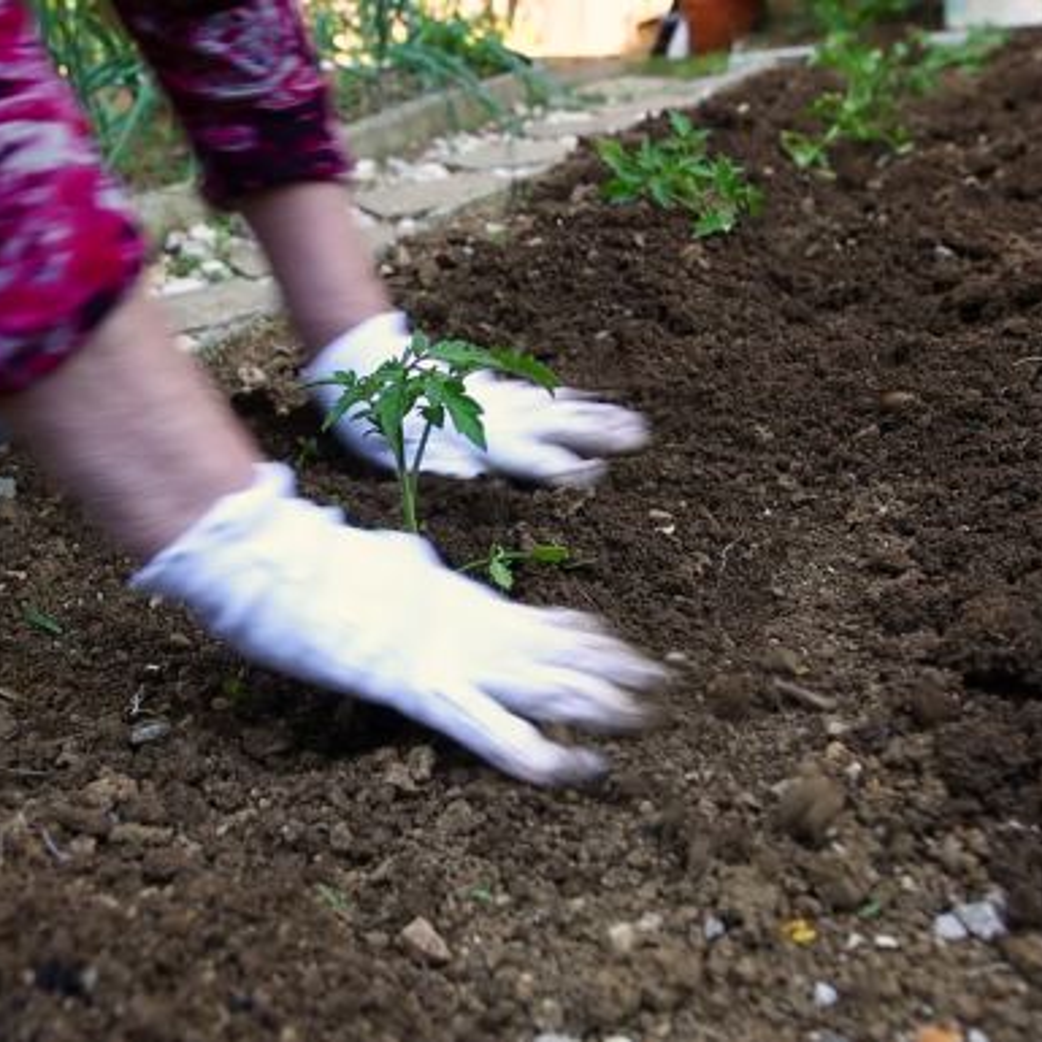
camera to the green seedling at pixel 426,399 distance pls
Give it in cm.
Roughly 114.5 cm
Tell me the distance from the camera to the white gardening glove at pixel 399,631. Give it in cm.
Roughly 94.0 cm
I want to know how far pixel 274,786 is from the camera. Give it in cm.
Roughly 96.7 cm
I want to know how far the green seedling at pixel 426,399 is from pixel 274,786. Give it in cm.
Roughly 26.3 cm
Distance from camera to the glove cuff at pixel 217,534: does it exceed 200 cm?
No
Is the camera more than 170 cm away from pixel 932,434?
No
